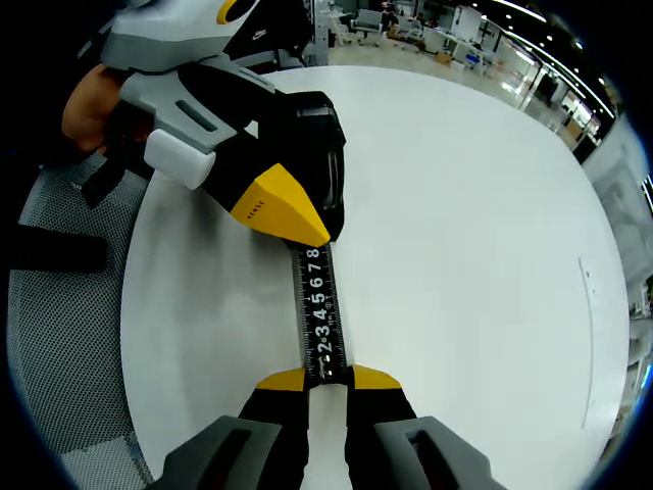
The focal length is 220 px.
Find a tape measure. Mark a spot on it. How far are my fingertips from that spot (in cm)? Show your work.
Where the fingertips would meet: at (335, 358), depth ≈ 12.5 cm
Tape measure: at (316, 296), depth ≈ 12.2 cm
Ahead = object depth - fingertip depth = 12.2 - 12.5 = -0.3 cm
Right of the fingertips ≈ -1.1 cm
Down from the fingertips ≈ -4.1 cm
Distance = √(ahead² + right² + down²) = √((-0.3)² + (-1.1)² + (-4.1)²) = 4.3 cm
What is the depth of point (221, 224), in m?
0.163
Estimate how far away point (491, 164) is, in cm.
19.7
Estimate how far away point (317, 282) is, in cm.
12.4
